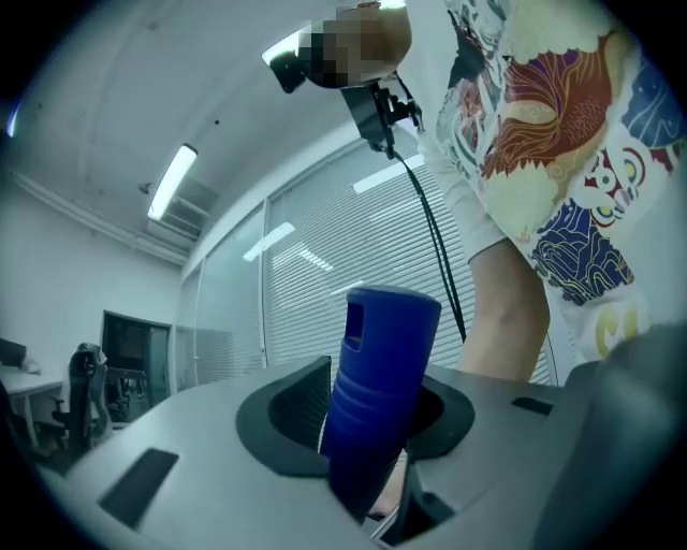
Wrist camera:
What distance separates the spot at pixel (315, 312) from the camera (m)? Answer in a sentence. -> Measured from the camera, the spot at pixel (315, 312) is 0.75 meters away.
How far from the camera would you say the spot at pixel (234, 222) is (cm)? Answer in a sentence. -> The distance from the camera to the spot at pixel (234, 222) is 148 centimeters.
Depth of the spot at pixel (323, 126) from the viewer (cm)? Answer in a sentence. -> In camera coordinates, the spot at pixel (323, 126) has a depth of 133 centimeters.
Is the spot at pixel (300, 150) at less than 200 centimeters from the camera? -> Yes.
